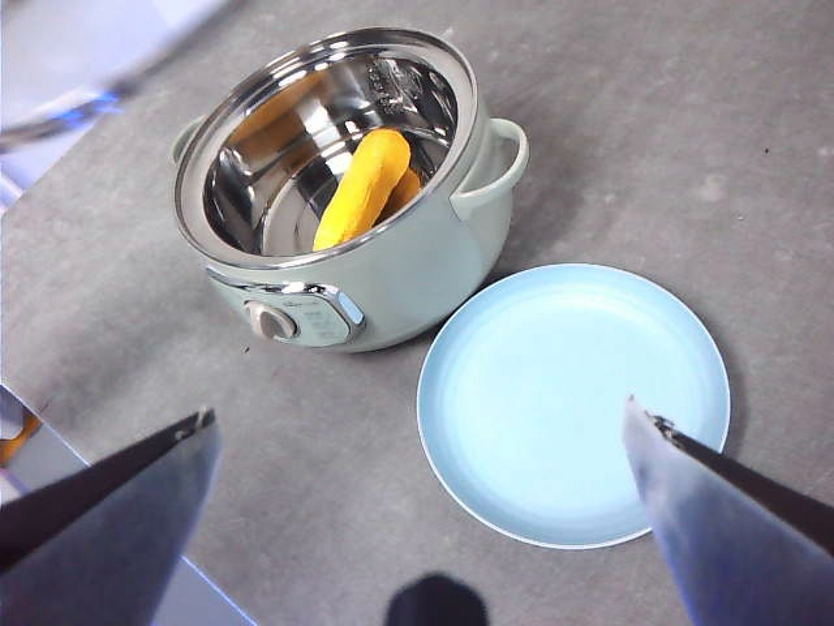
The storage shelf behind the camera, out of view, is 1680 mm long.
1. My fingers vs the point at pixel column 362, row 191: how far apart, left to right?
left: 50 mm
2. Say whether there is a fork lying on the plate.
No, there is no fork on the plate.
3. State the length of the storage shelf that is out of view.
The storage shelf is 1680 mm long.
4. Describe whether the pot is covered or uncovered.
Uncovered, with no lid
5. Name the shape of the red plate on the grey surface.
The plate is light blue, and round
